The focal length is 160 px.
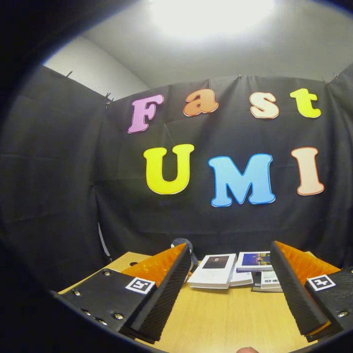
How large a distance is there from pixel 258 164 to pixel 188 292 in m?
0.791

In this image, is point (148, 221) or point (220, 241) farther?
point (148, 221)

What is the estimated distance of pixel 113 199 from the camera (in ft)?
3.612

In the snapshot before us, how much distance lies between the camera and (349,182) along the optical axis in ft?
1.600

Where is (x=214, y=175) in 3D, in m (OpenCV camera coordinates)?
(0.205, -0.008, 0.858)

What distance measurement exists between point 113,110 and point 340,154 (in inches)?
68.09

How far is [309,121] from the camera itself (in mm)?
669

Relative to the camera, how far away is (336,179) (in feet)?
1.851

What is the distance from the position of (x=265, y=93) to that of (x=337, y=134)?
558 mm

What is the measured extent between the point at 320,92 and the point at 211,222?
1.261m

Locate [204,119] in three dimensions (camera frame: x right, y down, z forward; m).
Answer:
(0.148, -0.407, 0.925)

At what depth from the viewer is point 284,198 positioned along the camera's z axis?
2.312 ft

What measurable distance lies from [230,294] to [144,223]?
0.701 meters

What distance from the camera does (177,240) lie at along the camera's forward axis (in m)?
0.701

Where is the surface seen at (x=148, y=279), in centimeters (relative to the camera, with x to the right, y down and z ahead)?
(-2.6, 7.5, 8.5)

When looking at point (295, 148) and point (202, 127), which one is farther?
point (202, 127)

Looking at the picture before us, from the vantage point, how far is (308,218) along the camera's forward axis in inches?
24.86

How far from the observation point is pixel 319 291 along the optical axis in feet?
0.114

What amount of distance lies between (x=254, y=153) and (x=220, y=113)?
1.154 feet

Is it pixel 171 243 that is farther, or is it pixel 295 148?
pixel 171 243

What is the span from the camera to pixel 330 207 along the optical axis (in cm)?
57.3
